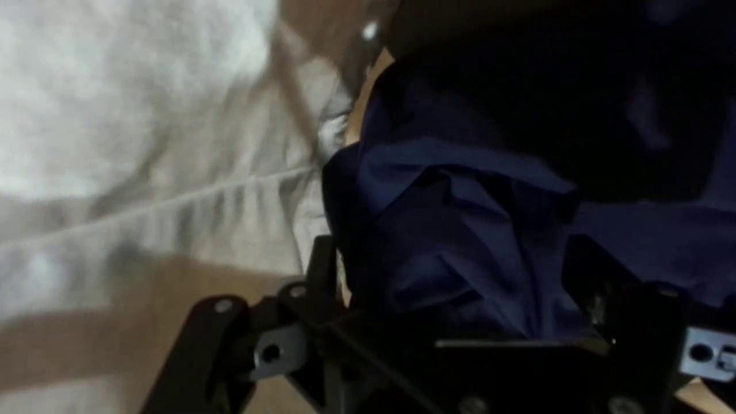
Checking: how far is the surface at [422, 396] from my camera right now (inches)? Round it. around 3 in
Estimate depth: the surface at [279, 324]. Give it in inches. Round it. around 4 in
please estimate depth for the surface at [305, 315]
Give it in inches. Round it. around 4 in
What's the distance from my viewpoint to the surface at [239, 357] (inches)? Round it. around 4 in
What's the range from the camera to the surface at [214, 303] (inches)? Round it. around 4 in
What is the distance between the camera and the surface at [199, 361] (inches)? Round it. around 3 in
How far is the surface at [305, 315] from the surface at [214, 303] (inches)? Round it. around 1 in
